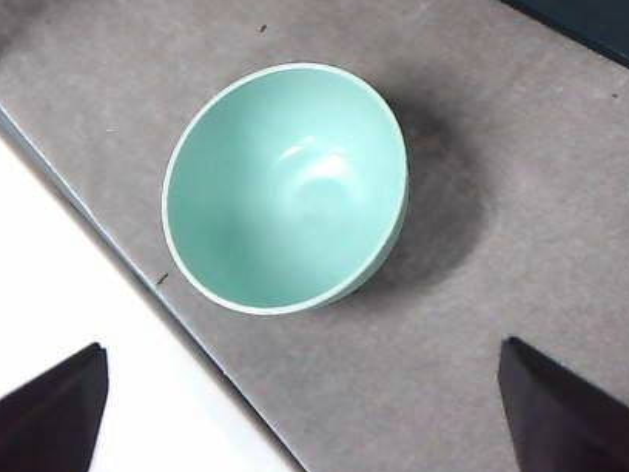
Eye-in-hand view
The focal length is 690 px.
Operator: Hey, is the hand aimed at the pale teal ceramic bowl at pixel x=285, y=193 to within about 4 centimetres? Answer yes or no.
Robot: No
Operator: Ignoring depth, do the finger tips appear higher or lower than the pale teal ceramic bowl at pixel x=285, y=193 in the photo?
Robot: Lower
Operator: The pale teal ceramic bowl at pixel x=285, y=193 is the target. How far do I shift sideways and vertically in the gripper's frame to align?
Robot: Left 0.010 metres and down 0.061 metres
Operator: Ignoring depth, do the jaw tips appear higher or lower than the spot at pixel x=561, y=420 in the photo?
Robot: Higher
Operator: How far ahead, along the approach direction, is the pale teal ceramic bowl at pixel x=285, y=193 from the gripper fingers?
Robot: About 0.241 metres
